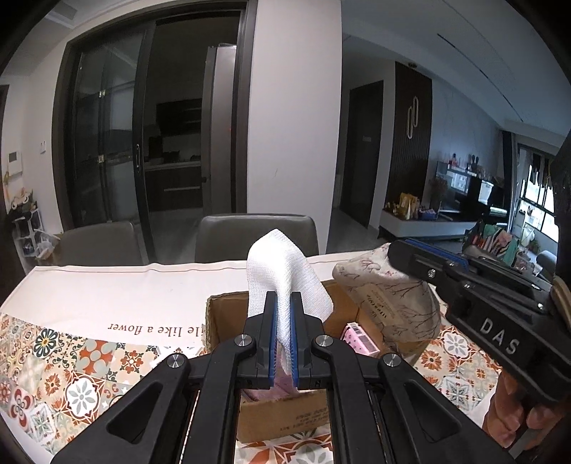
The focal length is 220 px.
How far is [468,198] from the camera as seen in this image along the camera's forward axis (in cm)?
256.8

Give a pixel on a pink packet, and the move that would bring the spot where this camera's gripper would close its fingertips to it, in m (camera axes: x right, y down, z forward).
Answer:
(358, 338), offset (0.116, 0.111, 0.166)

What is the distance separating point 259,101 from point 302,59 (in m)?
0.413

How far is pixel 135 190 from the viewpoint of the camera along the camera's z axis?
1258 mm

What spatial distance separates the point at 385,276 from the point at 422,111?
298.0cm

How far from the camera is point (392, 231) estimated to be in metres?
2.287

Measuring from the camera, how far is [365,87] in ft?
7.851

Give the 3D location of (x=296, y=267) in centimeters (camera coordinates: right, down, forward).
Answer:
(0.9, 1.6, 14.2)

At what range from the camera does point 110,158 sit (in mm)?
1108

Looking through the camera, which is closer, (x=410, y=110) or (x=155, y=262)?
(x=155, y=262)

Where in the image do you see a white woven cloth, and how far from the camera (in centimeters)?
(281, 271), 13.4 centimeters

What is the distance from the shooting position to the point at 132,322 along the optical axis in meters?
0.361

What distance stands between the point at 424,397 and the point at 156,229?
2.886 metres

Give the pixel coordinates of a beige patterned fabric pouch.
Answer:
[388, 303]

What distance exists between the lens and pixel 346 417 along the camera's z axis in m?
0.044

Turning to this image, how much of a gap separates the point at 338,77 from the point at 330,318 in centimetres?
145.7

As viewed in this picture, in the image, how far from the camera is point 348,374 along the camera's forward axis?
0.199ft

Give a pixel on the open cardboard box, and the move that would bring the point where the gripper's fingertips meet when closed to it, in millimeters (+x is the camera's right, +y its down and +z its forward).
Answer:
(285, 418), offset (3, 130, 28)

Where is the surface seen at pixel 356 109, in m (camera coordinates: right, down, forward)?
(1.130, -2.042, 2.769)

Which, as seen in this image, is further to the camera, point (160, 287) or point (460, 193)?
point (460, 193)

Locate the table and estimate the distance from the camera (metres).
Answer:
[106,296], 0.411 metres

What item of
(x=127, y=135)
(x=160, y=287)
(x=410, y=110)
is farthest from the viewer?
(x=410, y=110)
